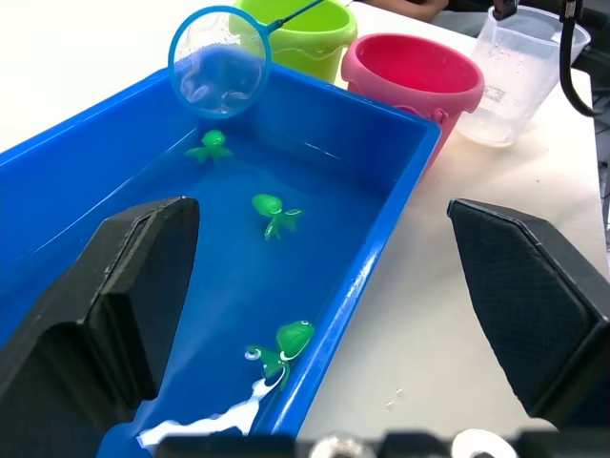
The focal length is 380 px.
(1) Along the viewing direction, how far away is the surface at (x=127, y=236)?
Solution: 6.7 centimetres.
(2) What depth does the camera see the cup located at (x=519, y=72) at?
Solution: 36.5 centimetres.
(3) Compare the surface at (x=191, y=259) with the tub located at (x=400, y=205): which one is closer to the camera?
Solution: The surface at (x=191, y=259).
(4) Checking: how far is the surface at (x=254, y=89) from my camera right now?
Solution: 29.2 centimetres.
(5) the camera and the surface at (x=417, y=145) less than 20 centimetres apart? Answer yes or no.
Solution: No.
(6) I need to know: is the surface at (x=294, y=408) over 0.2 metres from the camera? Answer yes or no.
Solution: No.
